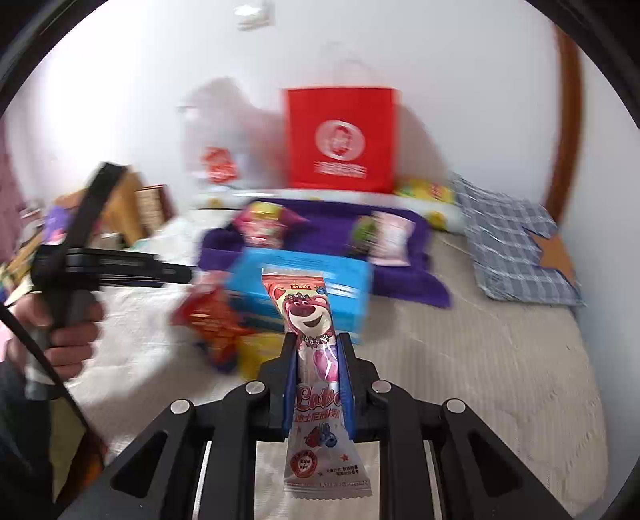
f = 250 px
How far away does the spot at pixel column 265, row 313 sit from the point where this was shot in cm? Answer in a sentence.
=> The camera is 26.2 centimeters from the spot at pixel column 265, row 313.
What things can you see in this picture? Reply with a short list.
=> Snack packets, red bag, blue pack, purple cloth, pillow, bed, gripper, hand
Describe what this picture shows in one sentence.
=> A black gripper holds a snack packet with a cartoon bear on it above a bed scattered with other packets, a purple cloth and a shopping bag, while a hand holds a black handle at the left.
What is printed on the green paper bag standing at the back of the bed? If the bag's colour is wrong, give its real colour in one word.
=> Red
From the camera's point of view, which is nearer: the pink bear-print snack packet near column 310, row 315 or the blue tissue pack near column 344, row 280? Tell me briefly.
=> I'd say the pink bear-print snack packet.
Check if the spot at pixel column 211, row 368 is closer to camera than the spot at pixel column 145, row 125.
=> Yes.
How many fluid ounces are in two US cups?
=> 16 fluid ounces
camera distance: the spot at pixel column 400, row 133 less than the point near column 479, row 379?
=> No.
